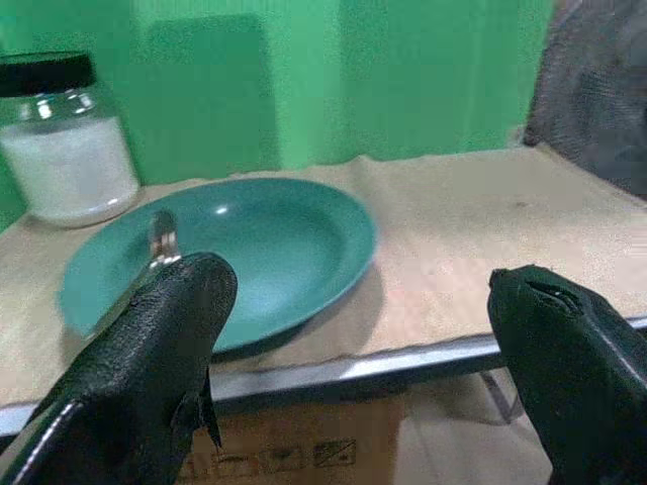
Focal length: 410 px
What's the depth to the spot at pixel (x=321, y=337), in centimeters? A rough figure will do. Digits only.
25
What's the depth to the spot at pixel (x=608, y=429), in centimeters? A rough figure will do. Digits only.
6
What's the depth to the spot at pixel (x=496, y=298), in centimeters? A rough figure will do. Digits only.
10
What's the depth to the spot at pixel (x=243, y=407), in centimeters? A rough figure will do. Digits only.
22
What's the depth to the spot at pixel (x=394, y=313), in centimeters? A rough figure will do. Digits only.
27
What's the depth to the spot at pixel (x=267, y=45), in centimeters? A rough figure will do. Digits only.
44
